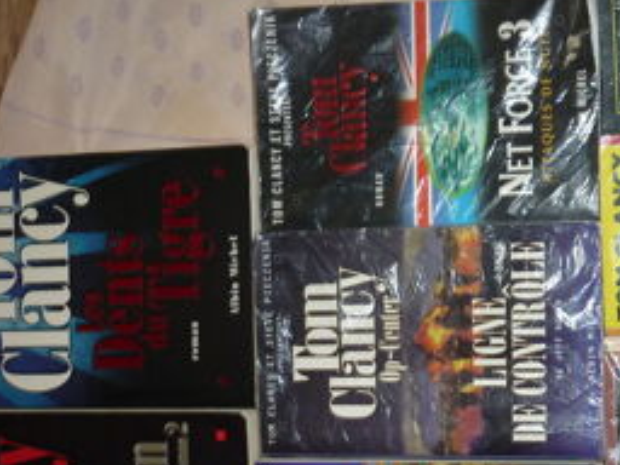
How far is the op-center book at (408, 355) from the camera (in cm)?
66.9
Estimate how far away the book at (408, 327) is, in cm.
66.9
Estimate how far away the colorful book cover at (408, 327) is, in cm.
66.9
